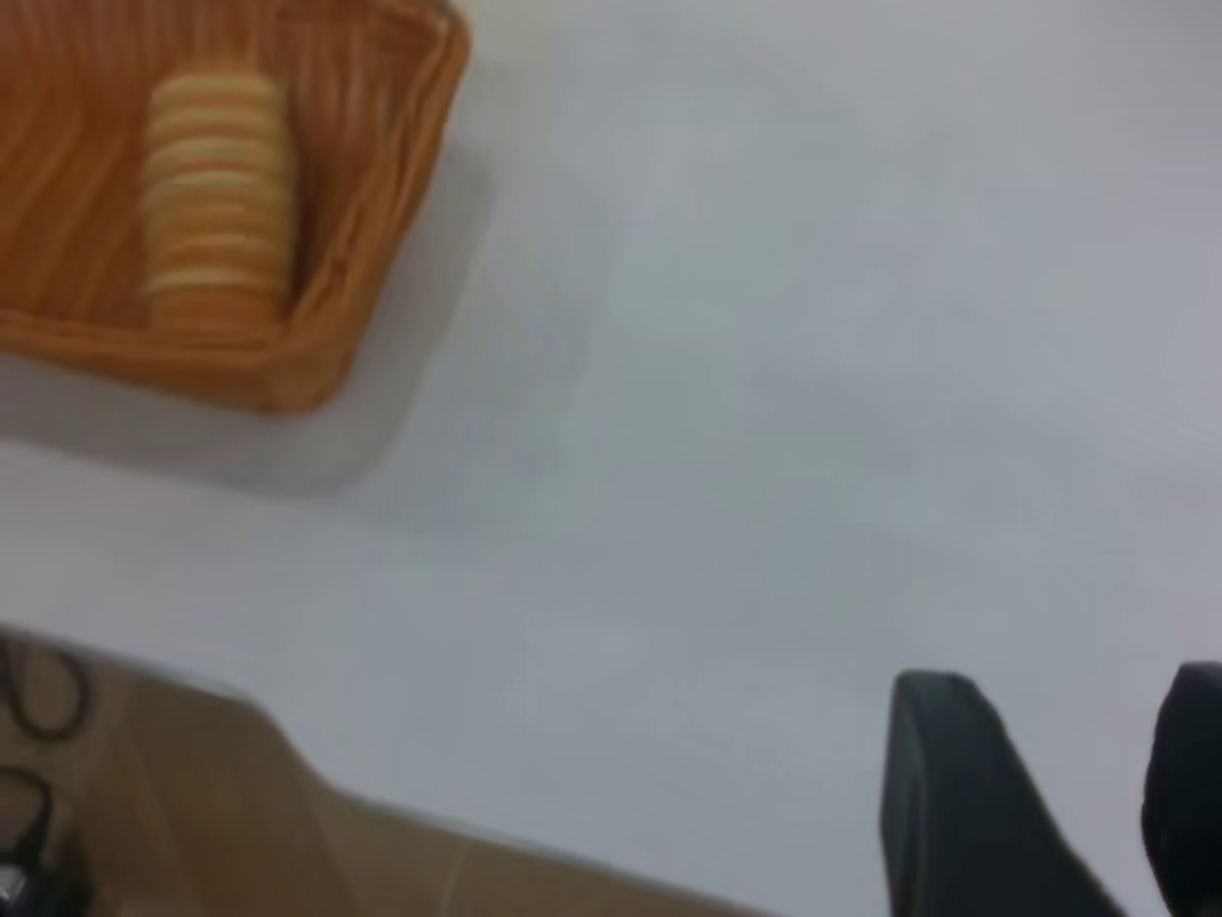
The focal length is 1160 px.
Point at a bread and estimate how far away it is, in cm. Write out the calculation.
Pixel: (218, 144)
Edges: (144, 197), (296, 197)
Span in pixels = 296 - 144 = 152 px
Real span: about 5.9 cm
Depth = focal length * real span / span in pixels = 1160 * 5.9 / 152 = 45.0 cm
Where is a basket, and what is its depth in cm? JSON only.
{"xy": [371, 67], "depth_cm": 50.4}
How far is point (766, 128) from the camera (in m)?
0.572
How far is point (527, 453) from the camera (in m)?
0.480
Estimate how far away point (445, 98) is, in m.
0.459
